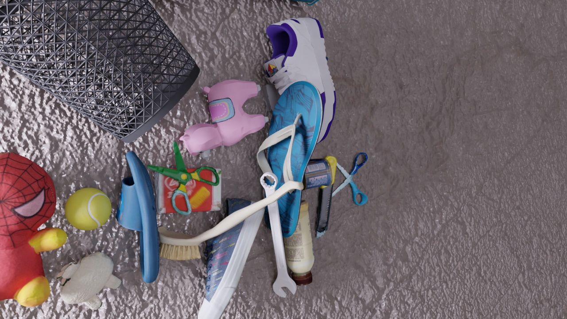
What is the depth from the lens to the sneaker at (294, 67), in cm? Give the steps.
Edges: (291, 19), (318, 143)
Physical size across the view ≈ 23.6 cm
Apparent size = √((318 − 291)² + (143 − 19)²) = 127 px
Focal length ≈ 410 px
Distance = focal length × physical size ÷ apparent size = 410 × 23.6 ÷ 127 = 76.2 cm
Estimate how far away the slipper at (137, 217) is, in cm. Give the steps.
Edges: (131, 151), (144, 282)
Physical size across the view ≈ 20.8 cm
Apparent size = √((144 − 131)² + (282 − 151)²) = 132 px
Distance = focal length × physical size ÷ apparent size = 410 × 20.8 ÷ 132 = 64.6 cm
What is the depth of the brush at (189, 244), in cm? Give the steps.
Edges: (159, 238), (303, 186)
Physical size across the view ≈ 25.5 cm
Apparent size = √((303 − 159)² + (238 − 186)²) = 153 px
Distance = focal length × physical size ÷ apparent size = 410 × 25.5 ÷ 153 = 68.3 cm
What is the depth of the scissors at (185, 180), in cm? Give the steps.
Edges: (151, 169), (220, 169)
Physical size across the view ≈ 11.6 cm
Apparent size = 220 − 151 = 69 px
Distance = focal length × physical size ÷ apparent size = 410 × 11.6 ÷ 69 = 68.9 cm
